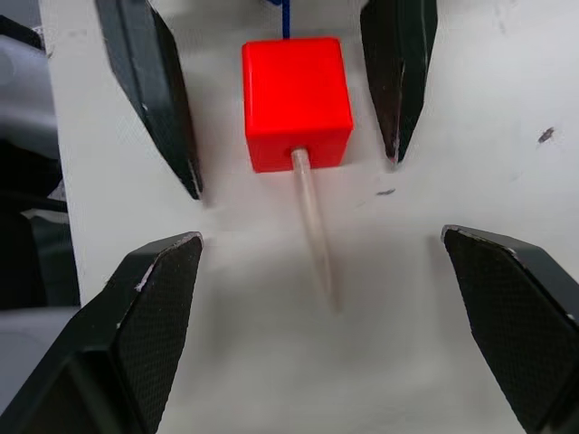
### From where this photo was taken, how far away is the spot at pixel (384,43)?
10.4 cm

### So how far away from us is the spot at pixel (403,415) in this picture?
9.8 cm

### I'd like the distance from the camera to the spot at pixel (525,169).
11.9 cm

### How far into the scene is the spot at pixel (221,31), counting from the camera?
12.8 cm

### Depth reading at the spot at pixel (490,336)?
7.9 cm

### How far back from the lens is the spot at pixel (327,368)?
10.1 cm

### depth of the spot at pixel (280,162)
11.0 cm

